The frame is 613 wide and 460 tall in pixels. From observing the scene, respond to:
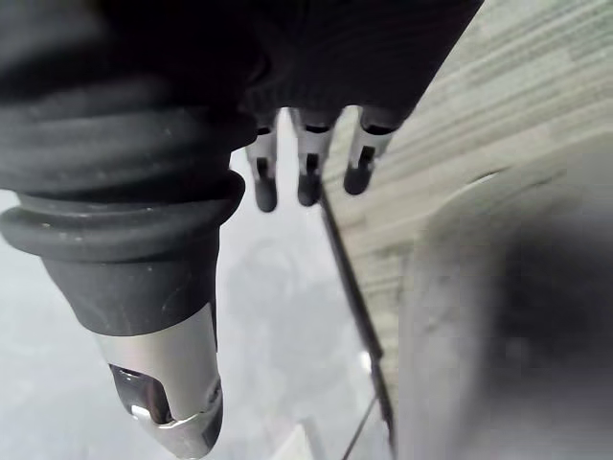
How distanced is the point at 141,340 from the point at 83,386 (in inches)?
9.32

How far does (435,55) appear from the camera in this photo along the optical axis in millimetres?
79

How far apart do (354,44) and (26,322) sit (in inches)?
11.03

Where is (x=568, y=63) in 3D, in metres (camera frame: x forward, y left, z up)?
(0.426, -0.407, 0.268)

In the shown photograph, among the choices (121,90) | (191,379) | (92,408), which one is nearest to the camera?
(121,90)

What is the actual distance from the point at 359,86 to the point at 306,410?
17.69 inches

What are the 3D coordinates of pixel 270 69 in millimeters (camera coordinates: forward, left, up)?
(63, 6, 38)

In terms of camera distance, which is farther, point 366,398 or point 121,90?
point 366,398

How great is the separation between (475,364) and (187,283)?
17.4cm

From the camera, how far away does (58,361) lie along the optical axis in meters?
0.221

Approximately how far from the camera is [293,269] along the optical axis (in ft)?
1.641

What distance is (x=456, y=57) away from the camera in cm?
50.6

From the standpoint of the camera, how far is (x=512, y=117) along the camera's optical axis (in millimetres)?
473

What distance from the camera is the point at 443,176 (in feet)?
1.764

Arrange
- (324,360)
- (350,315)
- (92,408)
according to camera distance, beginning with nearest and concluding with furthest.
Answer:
(92,408)
(324,360)
(350,315)

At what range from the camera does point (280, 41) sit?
58 mm

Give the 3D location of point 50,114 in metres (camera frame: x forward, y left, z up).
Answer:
(0.039, 0.033, 0.017)

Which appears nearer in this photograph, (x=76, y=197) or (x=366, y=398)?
(x=76, y=197)

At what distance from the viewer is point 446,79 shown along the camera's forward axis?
51.7 cm

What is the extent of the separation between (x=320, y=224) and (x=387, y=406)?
420 millimetres

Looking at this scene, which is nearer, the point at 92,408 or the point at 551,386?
the point at 551,386

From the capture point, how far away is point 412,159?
563mm

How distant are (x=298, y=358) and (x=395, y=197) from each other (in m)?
0.363
